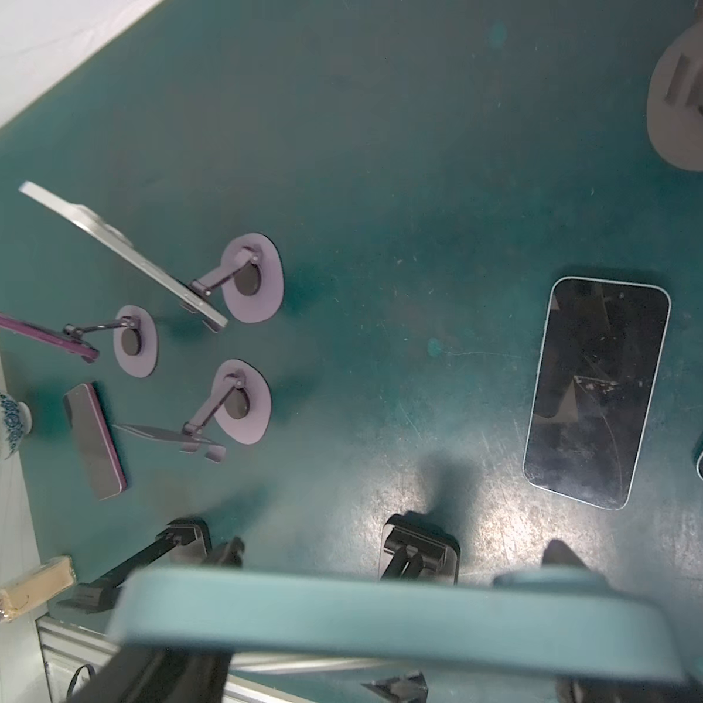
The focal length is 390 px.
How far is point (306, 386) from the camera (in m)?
0.394
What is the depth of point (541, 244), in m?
0.289
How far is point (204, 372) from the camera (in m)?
0.457
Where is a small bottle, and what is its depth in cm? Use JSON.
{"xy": [48, 579], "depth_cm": 58.4}
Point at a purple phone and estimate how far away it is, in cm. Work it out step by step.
Location: (79, 401)
Endpoints: (75, 387), (112, 496)
Apparent size = sqrt((112 - 75)^2 + (496 - 387)^2) = 115 px
True size: about 15.4 cm
Depth = focal length * true size / apparent size = 390 * 15.4 / 115 = 52.2 cm
